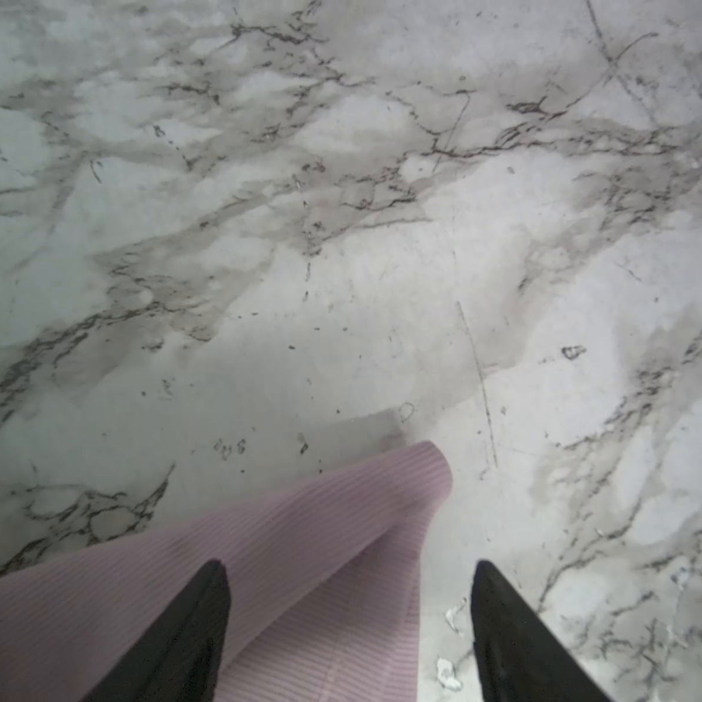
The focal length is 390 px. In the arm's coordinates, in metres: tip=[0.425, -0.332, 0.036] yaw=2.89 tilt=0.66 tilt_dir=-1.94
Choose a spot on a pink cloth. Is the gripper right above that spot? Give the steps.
Pink cloth: at (315, 637)
Spot straight below the gripper: (335, 563)
Error right in the image ≈ -0.005 m
Error up in the image ≈ -0.020 m
Image right, in the arm's axes = (cos(yaw), sin(yaw)) = (cos(2.89), sin(2.89)) = (-0.969, 0.249)
Image up, in the arm's axes = (-sin(yaw), cos(yaw)) = (-0.249, -0.969)
Move = error right · image right + error up · image up = -0.005 · (-0.969, 0.249) + (-0.020) · (-0.249, -0.969) = (0.010, 0.018) m
Goal = tip + move = (0.425, -0.332) + (0.010, 0.018) = (0.435, -0.314) m
Length of the move = √(0.010² + 0.018²) = 0.021 m
Lined up (within 0.02 m)? 0.021 ≥ 0.02, so no
